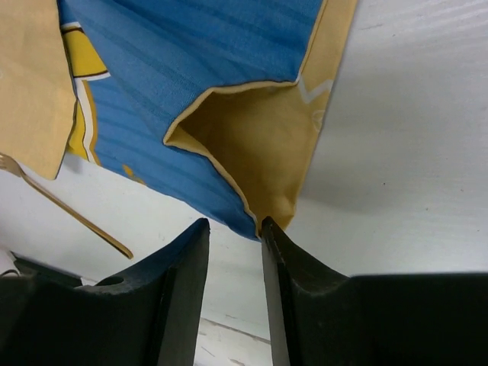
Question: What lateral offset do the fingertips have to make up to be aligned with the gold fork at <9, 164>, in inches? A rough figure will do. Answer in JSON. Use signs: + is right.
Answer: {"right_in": -10}

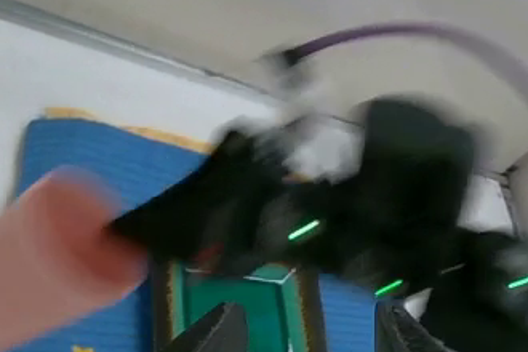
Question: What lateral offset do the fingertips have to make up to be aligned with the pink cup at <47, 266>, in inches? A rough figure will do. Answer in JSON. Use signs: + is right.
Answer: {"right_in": -6}

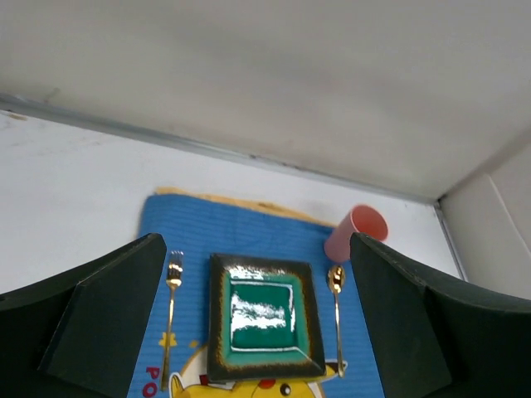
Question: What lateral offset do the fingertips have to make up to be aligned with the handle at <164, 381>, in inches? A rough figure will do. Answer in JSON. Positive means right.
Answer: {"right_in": -6}

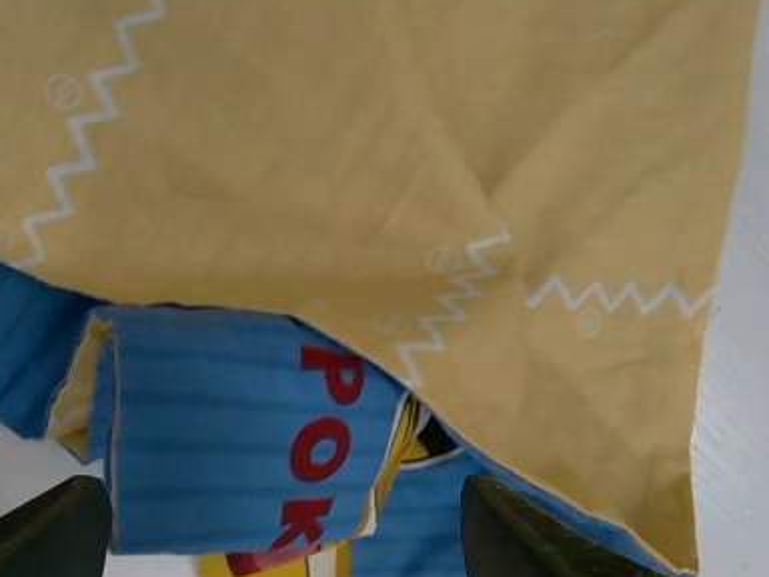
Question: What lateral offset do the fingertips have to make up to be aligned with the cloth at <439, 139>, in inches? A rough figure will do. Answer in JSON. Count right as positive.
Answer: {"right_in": 2}

